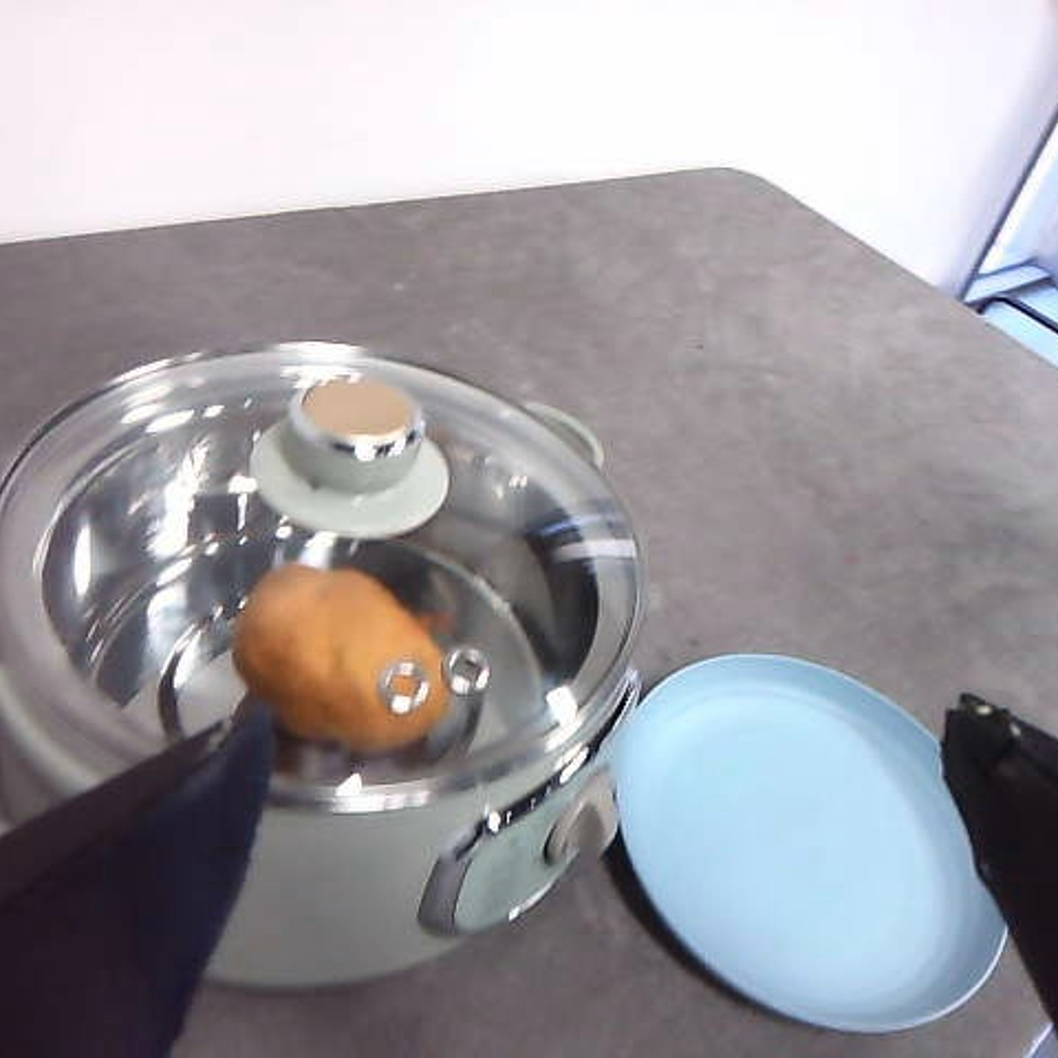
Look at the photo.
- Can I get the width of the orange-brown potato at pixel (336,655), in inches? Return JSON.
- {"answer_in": 3}
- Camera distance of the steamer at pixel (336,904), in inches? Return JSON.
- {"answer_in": 13}
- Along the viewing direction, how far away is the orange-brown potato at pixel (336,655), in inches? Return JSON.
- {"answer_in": 15}
